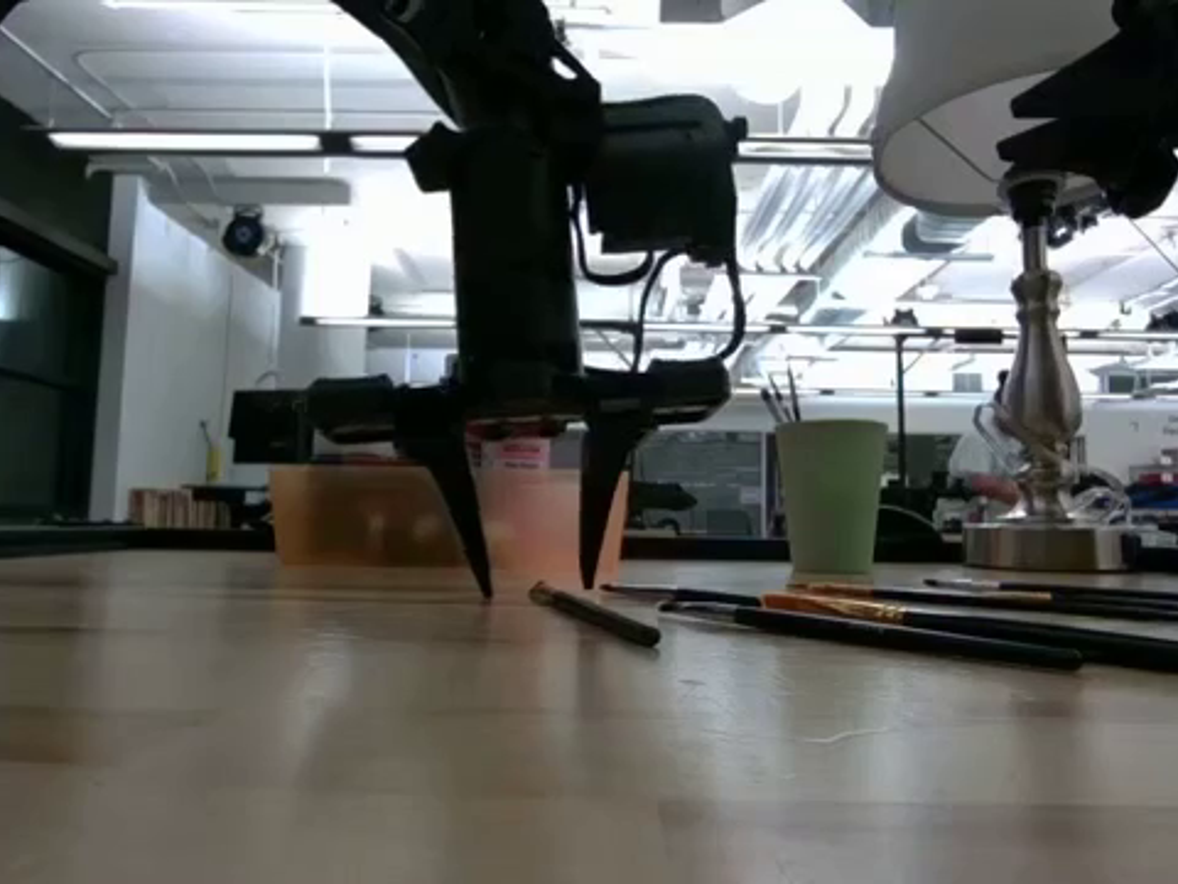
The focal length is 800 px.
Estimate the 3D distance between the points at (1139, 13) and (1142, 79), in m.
0.038
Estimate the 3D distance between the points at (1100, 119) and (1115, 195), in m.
0.069
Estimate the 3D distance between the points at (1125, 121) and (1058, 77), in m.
0.073
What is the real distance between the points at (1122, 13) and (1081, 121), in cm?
7.4
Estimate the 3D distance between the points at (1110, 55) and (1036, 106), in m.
0.041
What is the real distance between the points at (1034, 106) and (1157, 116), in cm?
8.7
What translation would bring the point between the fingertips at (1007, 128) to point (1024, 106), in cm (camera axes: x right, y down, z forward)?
-0.2, -0.4, -2.2
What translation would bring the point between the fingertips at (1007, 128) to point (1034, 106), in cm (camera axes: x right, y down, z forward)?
0.2, -0.2, -2.5
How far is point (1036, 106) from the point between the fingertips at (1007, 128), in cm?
2.6
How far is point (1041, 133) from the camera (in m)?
0.479
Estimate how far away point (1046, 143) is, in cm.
47.6
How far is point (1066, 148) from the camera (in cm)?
47.3
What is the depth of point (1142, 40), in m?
0.421
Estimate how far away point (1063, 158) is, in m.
0.472
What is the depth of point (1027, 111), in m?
0.442
